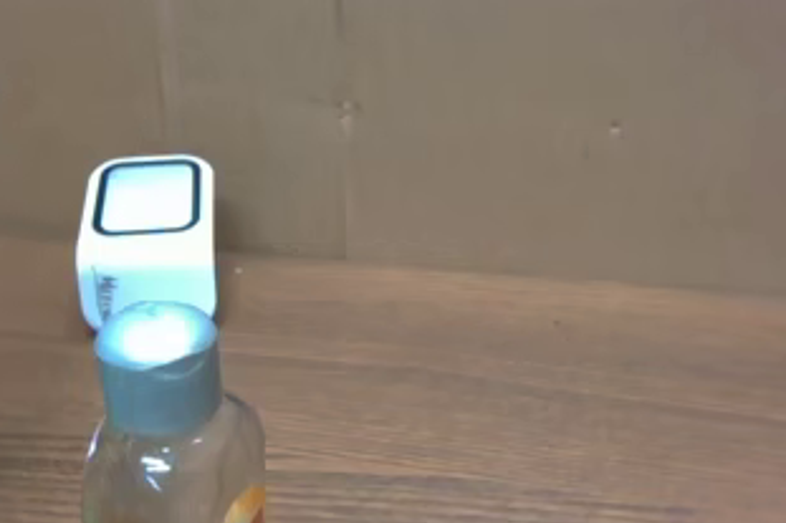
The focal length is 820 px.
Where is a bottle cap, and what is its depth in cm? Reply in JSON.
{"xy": [157, 337], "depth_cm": 20.6}
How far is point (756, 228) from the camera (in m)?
0.563
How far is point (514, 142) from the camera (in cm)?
58.4
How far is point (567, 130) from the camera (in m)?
0.571
